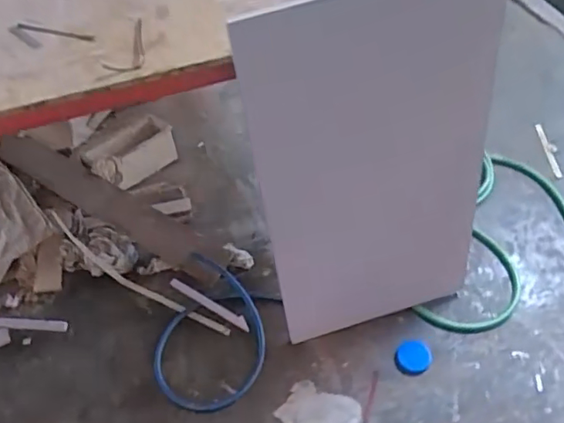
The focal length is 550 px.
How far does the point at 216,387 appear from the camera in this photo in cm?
153.0

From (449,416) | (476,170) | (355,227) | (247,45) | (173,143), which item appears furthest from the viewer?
(173,143)

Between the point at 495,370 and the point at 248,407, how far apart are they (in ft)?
2.322

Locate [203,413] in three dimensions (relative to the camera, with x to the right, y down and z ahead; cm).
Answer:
(-21.8, 55.9, 147.5)

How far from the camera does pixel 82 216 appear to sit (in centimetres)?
192.9

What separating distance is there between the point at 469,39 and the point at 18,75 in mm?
951

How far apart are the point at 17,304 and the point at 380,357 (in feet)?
3.875

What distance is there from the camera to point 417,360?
5.099 feet

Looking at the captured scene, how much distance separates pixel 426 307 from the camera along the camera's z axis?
1678mm

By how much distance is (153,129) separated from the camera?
226.3cm

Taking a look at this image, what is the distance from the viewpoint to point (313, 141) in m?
1.559

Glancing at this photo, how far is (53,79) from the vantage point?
982 mm

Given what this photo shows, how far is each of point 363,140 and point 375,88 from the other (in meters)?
0.224

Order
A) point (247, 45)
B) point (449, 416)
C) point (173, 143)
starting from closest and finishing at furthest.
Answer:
point (247, 45) < point (449, 416) < point (173, 143)

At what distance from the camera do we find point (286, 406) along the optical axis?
150.8 cm

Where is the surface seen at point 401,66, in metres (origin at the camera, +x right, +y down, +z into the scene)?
(0.272, -0.328, 1.300)

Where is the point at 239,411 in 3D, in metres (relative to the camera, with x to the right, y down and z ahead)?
(-0.118, 0.553, 1.481)

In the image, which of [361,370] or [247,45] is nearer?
[247,45]

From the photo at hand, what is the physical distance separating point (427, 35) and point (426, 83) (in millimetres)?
170

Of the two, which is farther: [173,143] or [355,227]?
[173,143]

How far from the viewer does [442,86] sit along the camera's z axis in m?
1.412

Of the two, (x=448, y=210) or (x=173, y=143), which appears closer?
(x=448, y=210)

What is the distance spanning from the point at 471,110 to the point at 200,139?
1107 millimetres
